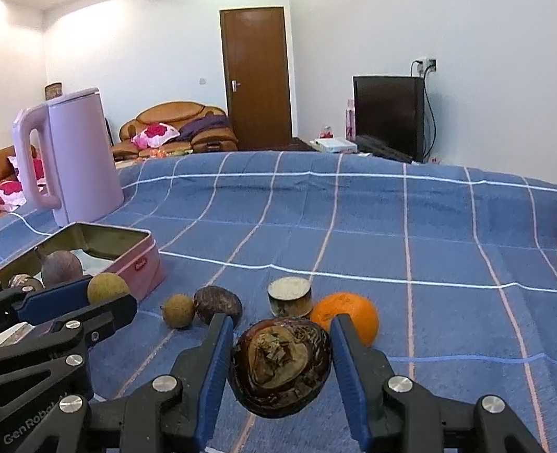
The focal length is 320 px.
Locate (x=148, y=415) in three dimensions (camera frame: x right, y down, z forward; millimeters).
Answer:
(-30, 43, 60)

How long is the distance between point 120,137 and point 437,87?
3669 millimetres

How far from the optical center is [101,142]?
0.456 metres

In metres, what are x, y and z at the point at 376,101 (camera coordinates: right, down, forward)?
(0.588, -0.762, 1.776)

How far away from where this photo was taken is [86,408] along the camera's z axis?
0.194 feet

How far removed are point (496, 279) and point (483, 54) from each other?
1282 mm

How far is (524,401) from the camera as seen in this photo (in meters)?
0.132

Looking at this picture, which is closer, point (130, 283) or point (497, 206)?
point (130, 283)

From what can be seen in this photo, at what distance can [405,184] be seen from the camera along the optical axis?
0.377 meters

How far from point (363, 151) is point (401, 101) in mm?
542

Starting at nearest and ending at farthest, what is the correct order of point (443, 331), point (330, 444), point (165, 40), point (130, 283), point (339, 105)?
point (330, 444) < point (443, 331) < point (130, 283) < point (339, 105) < point (165, 40)

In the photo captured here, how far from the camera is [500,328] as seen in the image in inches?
7.54

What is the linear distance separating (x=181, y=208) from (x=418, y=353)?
374 mm

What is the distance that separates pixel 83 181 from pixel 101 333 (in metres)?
0.403

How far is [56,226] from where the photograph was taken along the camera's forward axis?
17.89 inches

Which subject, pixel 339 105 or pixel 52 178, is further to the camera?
pixel 339 105

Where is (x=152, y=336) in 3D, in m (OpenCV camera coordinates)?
(-0.098, 0.085, 0.226)

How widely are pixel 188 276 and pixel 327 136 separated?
2.305 metres

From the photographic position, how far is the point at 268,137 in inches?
170.79

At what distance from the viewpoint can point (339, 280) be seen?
0.277 metres

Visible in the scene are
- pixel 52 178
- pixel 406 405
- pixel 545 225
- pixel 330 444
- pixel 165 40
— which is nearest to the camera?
pixel 406 405

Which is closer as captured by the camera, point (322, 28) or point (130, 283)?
point (130, 283)

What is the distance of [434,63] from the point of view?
53.62 inches
